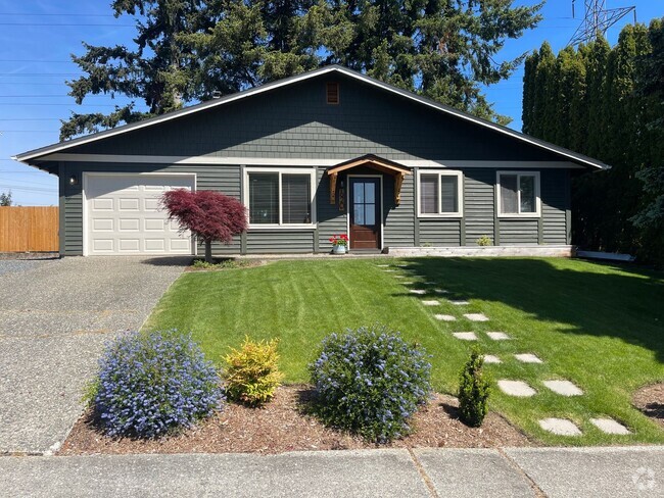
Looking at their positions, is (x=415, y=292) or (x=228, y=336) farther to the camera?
(x=415, y=292)

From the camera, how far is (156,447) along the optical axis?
378 centimetres

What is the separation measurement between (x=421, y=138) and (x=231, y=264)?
267 inches

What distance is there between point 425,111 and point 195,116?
6.47m

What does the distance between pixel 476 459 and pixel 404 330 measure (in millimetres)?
2739

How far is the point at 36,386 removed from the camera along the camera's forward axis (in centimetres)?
472

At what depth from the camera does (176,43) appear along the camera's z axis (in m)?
28.1

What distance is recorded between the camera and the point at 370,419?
4.02 meters

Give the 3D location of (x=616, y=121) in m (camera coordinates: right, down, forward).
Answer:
(8.25, -3.69, 14.60)

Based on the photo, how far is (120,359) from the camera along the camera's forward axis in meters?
4.11

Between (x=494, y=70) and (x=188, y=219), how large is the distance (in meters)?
22.5

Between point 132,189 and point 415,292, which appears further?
point 132,189

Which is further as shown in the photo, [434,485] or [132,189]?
[132,189]

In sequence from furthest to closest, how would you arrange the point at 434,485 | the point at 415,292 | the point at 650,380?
1. the point at 415,292
2. the point at 650,380
3. the point at 434,485

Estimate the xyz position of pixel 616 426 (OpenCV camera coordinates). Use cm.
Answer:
(247, 154, 437)

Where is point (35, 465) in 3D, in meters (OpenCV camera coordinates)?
(-2.04, 1.49, 3.45)

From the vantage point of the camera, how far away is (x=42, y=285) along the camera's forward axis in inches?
360

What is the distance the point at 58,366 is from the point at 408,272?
647 centimetres

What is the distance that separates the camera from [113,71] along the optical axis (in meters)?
28.5

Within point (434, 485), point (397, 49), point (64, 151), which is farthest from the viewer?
point (397, 49)

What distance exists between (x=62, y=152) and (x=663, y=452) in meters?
13.6

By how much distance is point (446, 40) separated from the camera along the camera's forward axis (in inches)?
1032

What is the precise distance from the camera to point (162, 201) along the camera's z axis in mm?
11211
